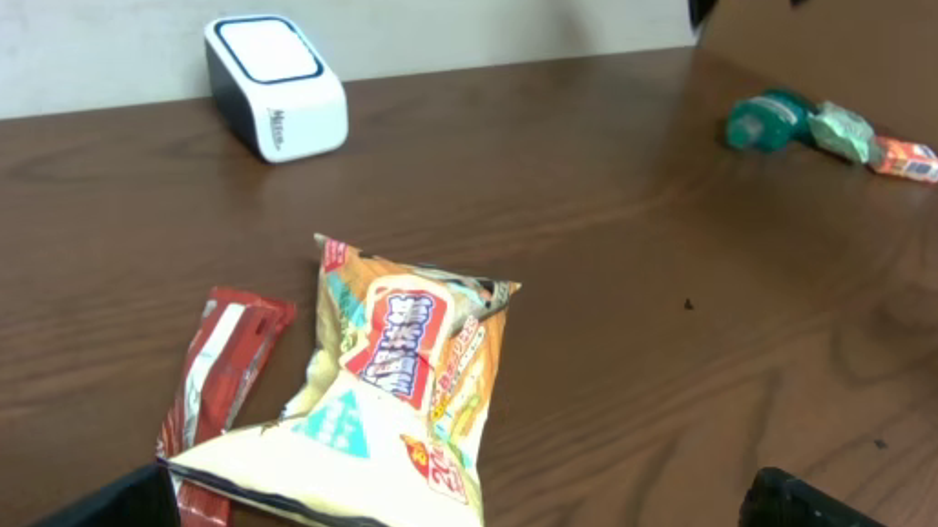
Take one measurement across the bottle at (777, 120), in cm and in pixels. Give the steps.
True size ≈ 9.2 cm
Endpoints: (729, 120), (805, 120)
Size in the image = 805 - 729 = 76 px
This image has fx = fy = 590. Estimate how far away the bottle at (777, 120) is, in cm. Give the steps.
Distance from the camera = focal length · true size / size in the image = 590 · 9.2 / 76 = 71.4 cm
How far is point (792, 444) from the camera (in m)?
0.354
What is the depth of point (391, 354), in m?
0.286
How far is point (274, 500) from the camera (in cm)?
22.1
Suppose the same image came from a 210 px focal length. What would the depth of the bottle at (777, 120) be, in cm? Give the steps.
Distance from the camera = focal length · true size / size in the image = 210 · 9.2 / 76 = 25.4 cm
